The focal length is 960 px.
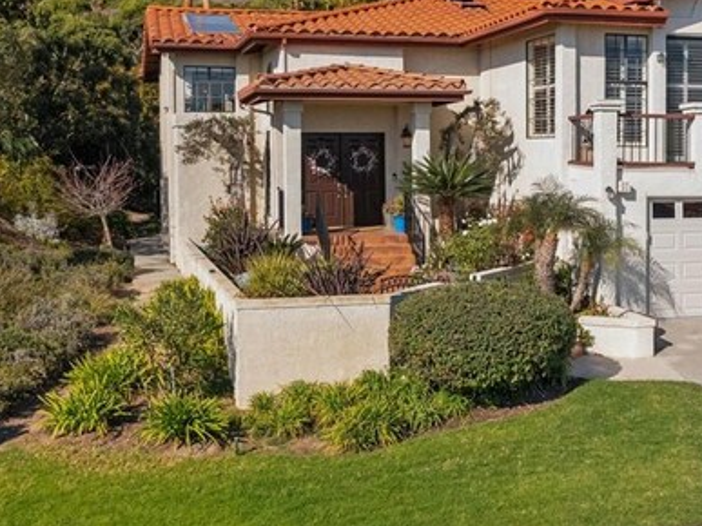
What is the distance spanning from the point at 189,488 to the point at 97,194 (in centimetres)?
1469

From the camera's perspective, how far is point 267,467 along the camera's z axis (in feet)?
30.8

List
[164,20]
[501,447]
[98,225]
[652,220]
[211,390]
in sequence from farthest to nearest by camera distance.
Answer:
[98,225], [164,20], [652,220], [211,390], [501,447]

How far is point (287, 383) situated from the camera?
36.7ft

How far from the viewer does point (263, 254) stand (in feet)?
49.4

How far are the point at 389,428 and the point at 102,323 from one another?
6.47m

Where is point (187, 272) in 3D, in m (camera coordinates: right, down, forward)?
(-3.14, 0.19, 18.51)

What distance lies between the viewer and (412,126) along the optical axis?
17.8m

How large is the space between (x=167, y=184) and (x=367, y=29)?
6564 mm

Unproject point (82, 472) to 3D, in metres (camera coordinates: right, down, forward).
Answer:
(-2.58, 2.01, 9.36)

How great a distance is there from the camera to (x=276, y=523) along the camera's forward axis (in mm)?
8334

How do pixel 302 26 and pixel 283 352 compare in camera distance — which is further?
pixel 302 26

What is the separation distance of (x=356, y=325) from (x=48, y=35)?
21.5 m

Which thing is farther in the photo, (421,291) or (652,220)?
(652,220)

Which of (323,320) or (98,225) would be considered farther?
(98,225)

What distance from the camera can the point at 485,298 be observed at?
435 inches

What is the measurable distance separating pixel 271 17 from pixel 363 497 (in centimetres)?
1548

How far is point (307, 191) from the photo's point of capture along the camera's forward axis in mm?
18732

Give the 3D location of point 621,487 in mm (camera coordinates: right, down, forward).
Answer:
(2489, 2059, 8854)

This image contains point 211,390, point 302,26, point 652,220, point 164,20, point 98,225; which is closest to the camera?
point 211,390

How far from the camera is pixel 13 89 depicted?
78.3 feet

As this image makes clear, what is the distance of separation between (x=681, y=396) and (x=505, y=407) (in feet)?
6.90

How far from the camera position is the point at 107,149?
30.8m
